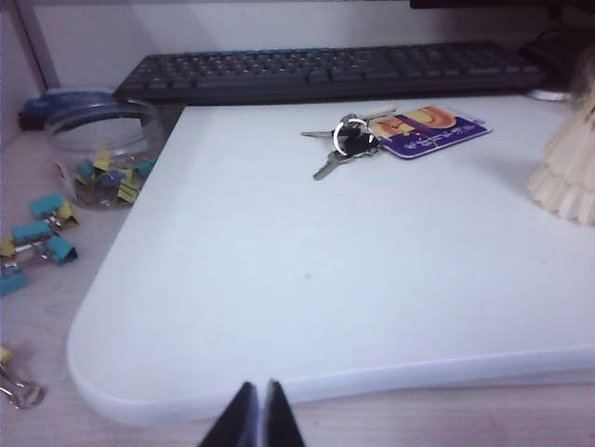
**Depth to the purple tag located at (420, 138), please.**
Roughly 36.7 cm.

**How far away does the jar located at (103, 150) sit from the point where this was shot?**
Roughly 37.1 cm.

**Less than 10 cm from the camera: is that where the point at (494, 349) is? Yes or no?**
No.

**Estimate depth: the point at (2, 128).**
Roughly 48.9 cm.

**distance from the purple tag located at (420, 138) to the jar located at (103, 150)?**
Roughly 27.7 cm.

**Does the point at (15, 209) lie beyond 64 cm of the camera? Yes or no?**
No.

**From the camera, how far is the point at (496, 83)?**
Roughly 43.8 cm.

